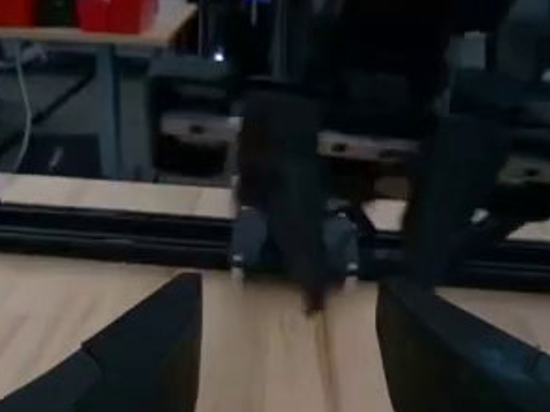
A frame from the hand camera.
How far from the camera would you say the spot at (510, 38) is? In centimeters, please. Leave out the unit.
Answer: 266.5
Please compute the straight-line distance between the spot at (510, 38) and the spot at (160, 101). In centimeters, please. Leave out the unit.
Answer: 273.4
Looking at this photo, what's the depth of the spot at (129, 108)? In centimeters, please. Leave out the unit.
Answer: 329.1
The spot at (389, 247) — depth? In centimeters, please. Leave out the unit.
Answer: 61.5
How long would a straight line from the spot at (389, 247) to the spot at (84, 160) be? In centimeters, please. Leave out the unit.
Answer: 210.4
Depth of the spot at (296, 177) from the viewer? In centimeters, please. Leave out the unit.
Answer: 22.4
